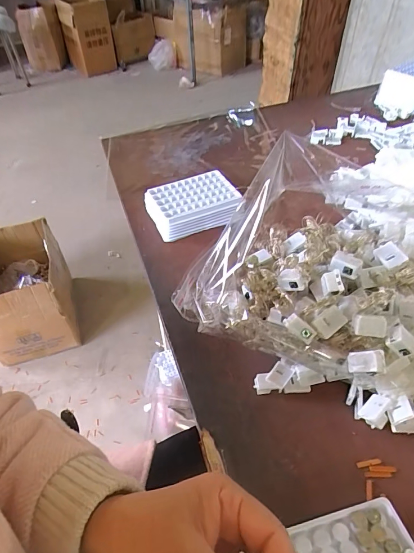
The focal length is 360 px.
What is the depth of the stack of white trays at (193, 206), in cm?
54.7
